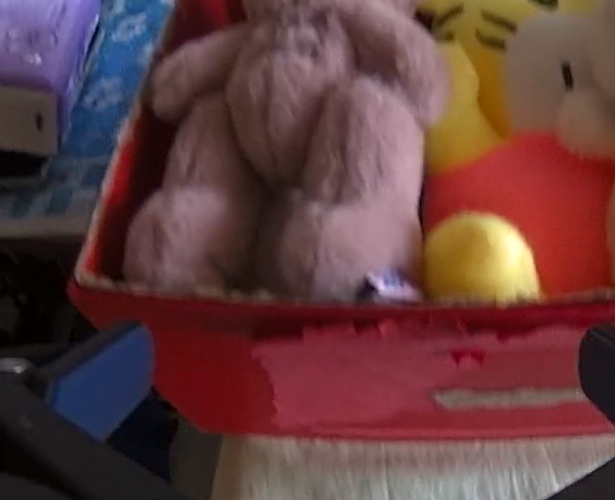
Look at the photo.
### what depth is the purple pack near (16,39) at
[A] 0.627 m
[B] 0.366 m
[B]

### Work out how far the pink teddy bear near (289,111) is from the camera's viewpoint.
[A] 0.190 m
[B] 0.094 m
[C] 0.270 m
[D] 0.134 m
[A]

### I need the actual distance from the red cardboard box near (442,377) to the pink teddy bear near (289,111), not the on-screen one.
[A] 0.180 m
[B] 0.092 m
[B]

